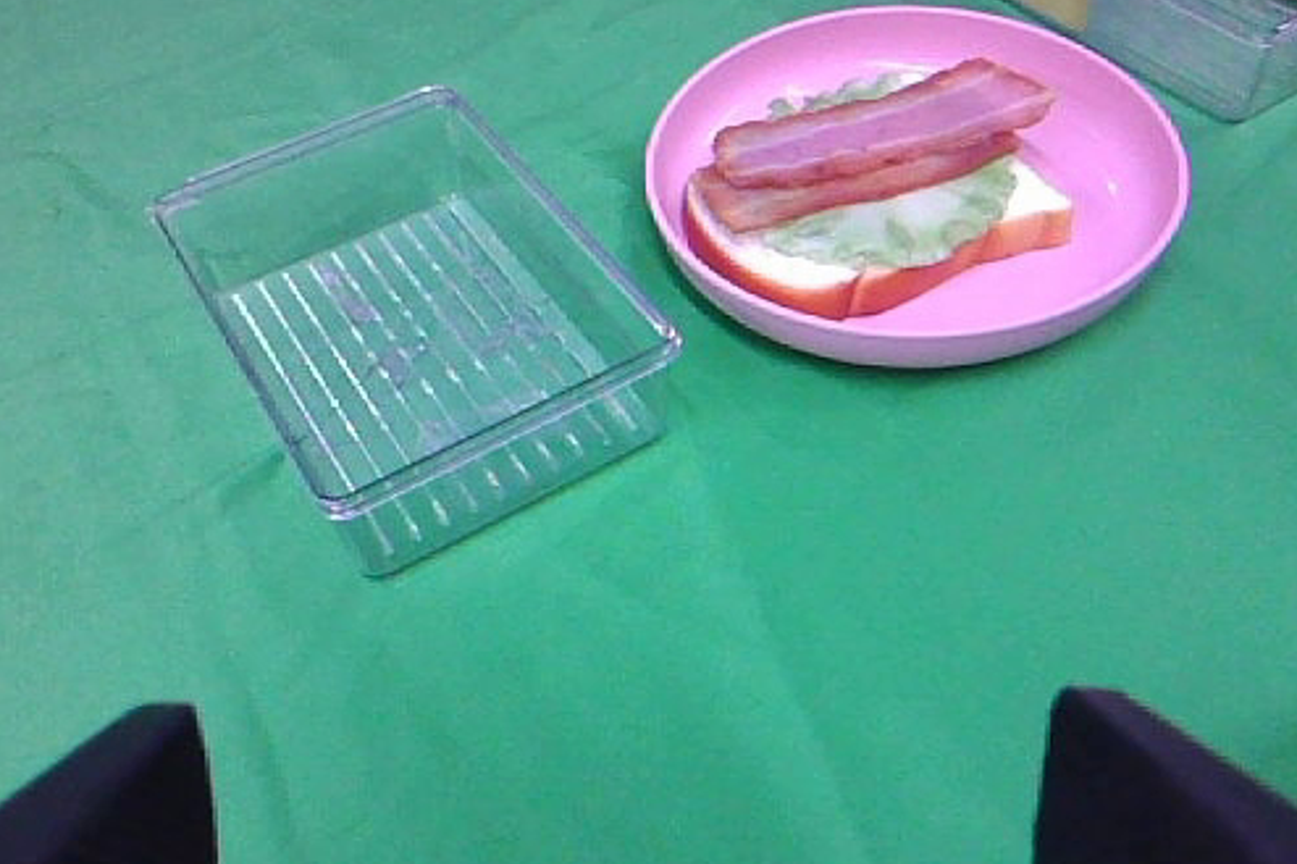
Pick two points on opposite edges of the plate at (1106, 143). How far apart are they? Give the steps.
Actual span ≈ 20.7 cm
Edges: (647, 186), (1188, 186)
Span in pixels = 1188 - 647 = 541 px
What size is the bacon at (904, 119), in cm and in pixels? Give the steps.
Actual span ≈ 13.5 cm
Edges: (720, 171), (1037, 83)
Span in pixels = sqrt((1037 - 720)^2 + (171 - 83)^2) = 329 px
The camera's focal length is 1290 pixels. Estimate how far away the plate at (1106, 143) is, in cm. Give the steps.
Depth = focal length * actual span / span in pixels = 1290 * 20.7 / 541 = 49.4 cm
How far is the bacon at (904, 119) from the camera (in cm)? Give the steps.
Depth = focal length * actual span / span in pixels = 1290 * 13.5 / 329 = 52.9 cm
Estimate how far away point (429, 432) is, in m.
0.480
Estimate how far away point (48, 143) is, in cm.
62.3
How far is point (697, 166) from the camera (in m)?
0.554
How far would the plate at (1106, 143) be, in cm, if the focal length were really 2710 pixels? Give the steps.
Depth = focal length * actual span / span in pixels = 2710 * 20.7 / 541 = 103.7 cm
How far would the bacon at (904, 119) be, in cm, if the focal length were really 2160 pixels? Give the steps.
Depth = focal length * actual span / span in pixels = 2160 * 13.5 / 329 = 88.6 cm
